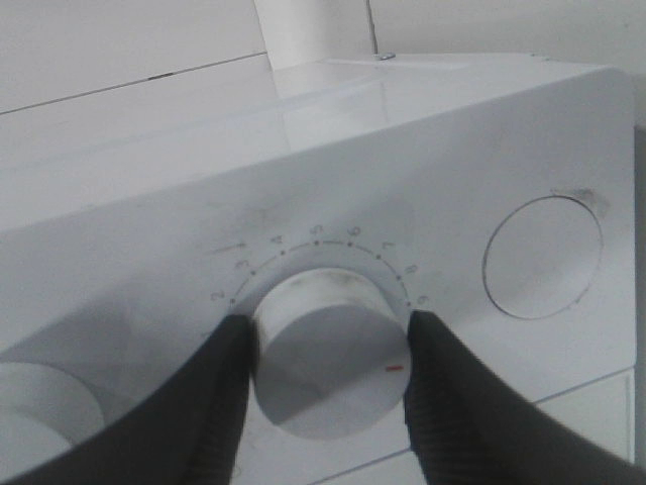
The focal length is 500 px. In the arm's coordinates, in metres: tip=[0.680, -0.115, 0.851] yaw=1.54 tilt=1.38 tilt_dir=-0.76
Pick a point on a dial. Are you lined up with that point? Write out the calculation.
Dial: pixel (325, 354)
Going straight down, the gripper lands at: (323, 353)
Gap right in the image ~ 0.002 m
Gap up in the image ~ 0.013 m
Image right, in the arm's axes = (cos(yaw), sin(yaw)) = (cos(1.54), sin(1.54)) = (0.031, 1.000)
Image up, in the arm's axes = (-sin(yaw), cos(yaw)) = (-1.000, 0.031)
Move = gap right * image right + gap up * image up = 0.002 * (0.031, 1.000) + 0.013 * (-1.000, 0.031) = (-0.013, 0.002) m
New position = tip + move = (0.680, -0.115) + (-0.013, 0.002) = (0.667, -0.113) m
Length of the move = sqrt((-0.013)**2 + 0.002**2) = 0.013 m
Lined up (within 0.02 m)? 0.013 < 0.02, so yes
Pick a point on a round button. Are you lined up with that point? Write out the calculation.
Round button: pixel (542, 258)
Going straight down, the gripper lands at: (323, 353)
Gap right in the image ~ -0.009 m, after correcting for the viewing angle (in raw pixels, the point is right of the landing spot)
Gap up in the image ~ -0.004 m
Image right, in the arm's axes = (cos(yaw), sin(yaw)) = (cos(1.54), sin(1.54)) = (0.031, 1.000)
Image up, in the arm's axes = (-sin(yaw), cos(yaw)) = (-1.000, 0.031)
Move = gap right * image right + gap up * image up = -0.009 * (0.031, 1.000) + (-0.004) * (-1.000, 0.031) = (0.004, -0.009) m
New position = tip + move = (0.680, -0.115) + (0.004, -0.009) = (0.684, -0.124) m
Length of the move = sqrt(0.004**2 + (-0.009)**2) = 0.010 m
Lined up (within 0.02 m)? 0.010 < 0.02, so yes
